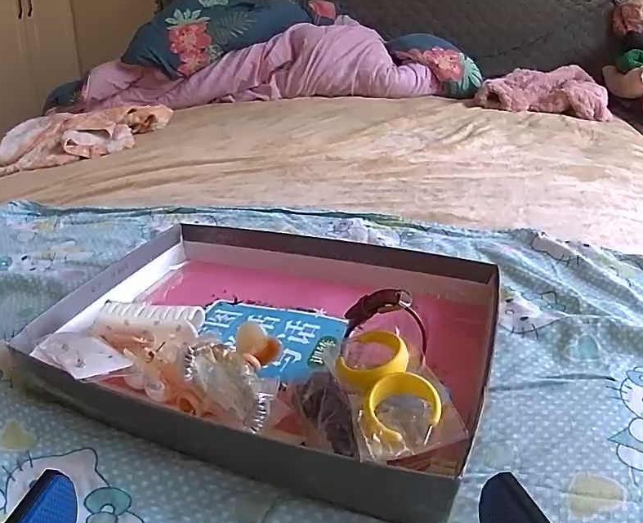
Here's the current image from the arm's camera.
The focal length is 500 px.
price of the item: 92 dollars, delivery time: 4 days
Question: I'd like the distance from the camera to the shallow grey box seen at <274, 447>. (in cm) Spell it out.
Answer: twenty-two centimetres

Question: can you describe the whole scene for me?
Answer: a shallow grey box with a pink inside sits on a light blue cartoon-cat sheet, holding yellow rings, a blue card and several small things in clear plastic. behind it is a beige bed cover with a heap of pink and dark floral bedding at the far end. the tips of two dark gripper fingers poke in at the bottom.

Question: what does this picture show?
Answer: an open box of small accessories and plastic-wrapped bits sitting on a bed with rumpled bedding behind it.

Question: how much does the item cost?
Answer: the item costs 92 dollars.

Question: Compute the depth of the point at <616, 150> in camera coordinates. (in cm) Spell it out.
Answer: ninety-nine centimetres

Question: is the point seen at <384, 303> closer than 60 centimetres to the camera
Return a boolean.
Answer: true

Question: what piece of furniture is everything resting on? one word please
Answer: bed

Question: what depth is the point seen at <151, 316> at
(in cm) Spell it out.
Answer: thirty-two centimetres

